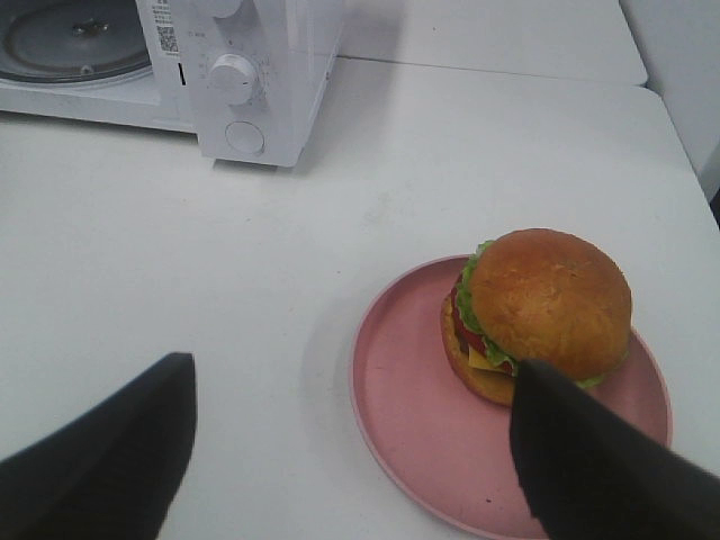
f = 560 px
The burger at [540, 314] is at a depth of 0.311 metres.
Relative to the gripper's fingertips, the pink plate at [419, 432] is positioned 0.042 metres right, 0.167 metres down and 0.194 metres forward.
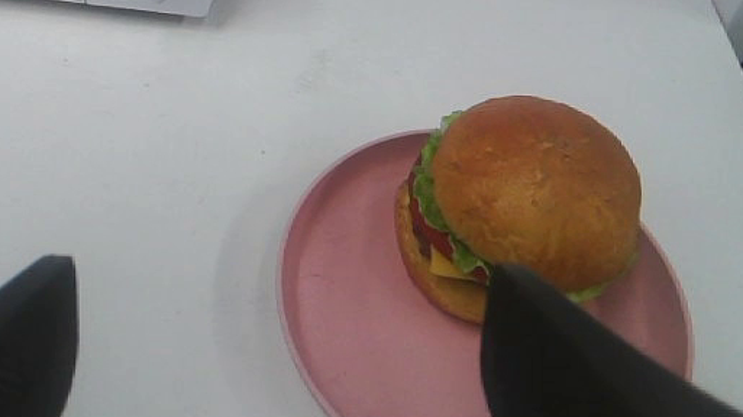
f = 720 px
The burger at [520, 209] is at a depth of 0.311 metres.
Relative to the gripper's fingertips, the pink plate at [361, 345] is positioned 0.041 metres right, 0.164 metres down and 0.201 metres forward.
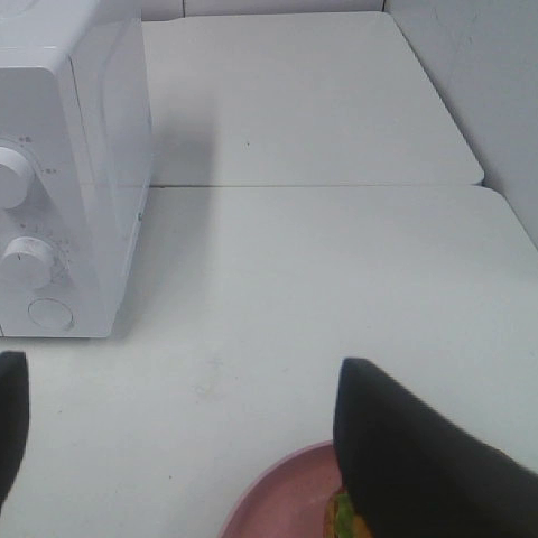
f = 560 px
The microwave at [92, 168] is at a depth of 0.400 metres.
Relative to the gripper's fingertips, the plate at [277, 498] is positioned 0.061 metres right, 0.207 metres down and 0.179 metres forward.
